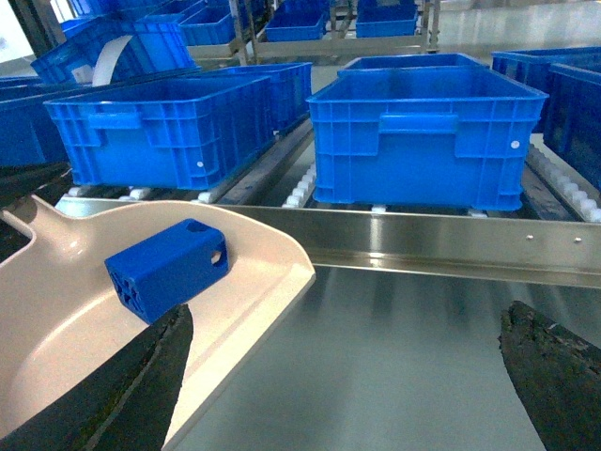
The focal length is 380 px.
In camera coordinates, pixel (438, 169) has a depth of 545 millimetres.
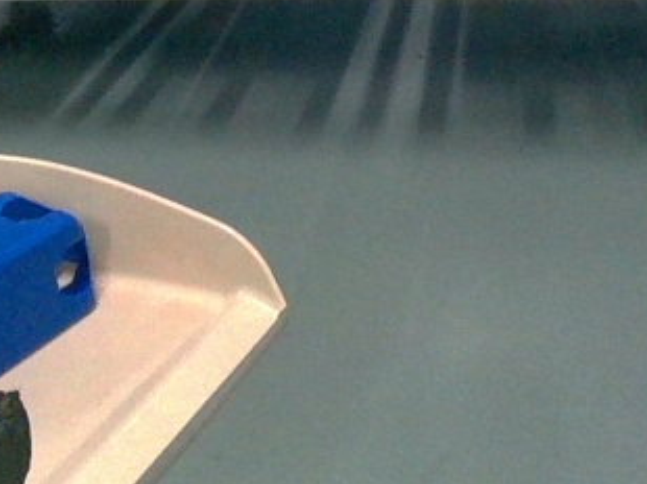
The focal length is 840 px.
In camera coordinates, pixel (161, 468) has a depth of 269 millimetres.
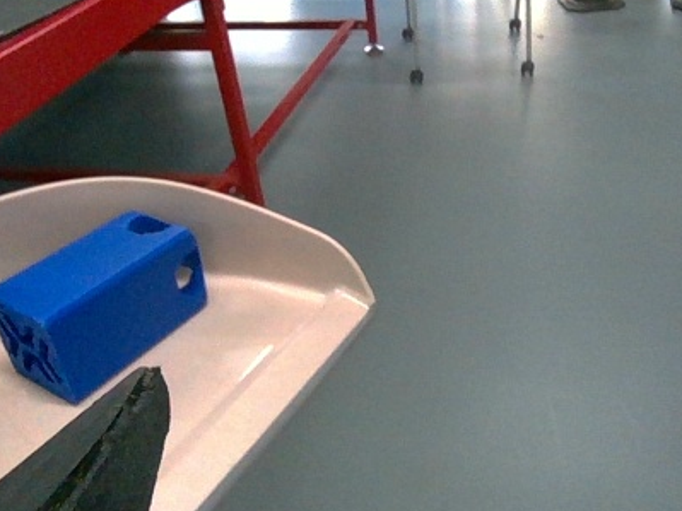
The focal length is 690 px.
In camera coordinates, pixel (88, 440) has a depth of 83 millimetres.
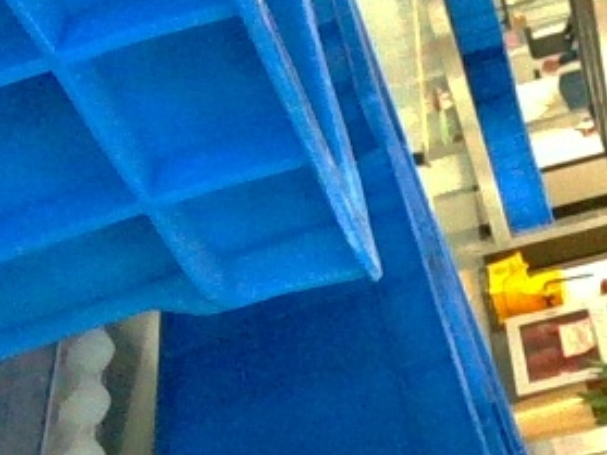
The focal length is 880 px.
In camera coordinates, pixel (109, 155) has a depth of 130 millimetres.
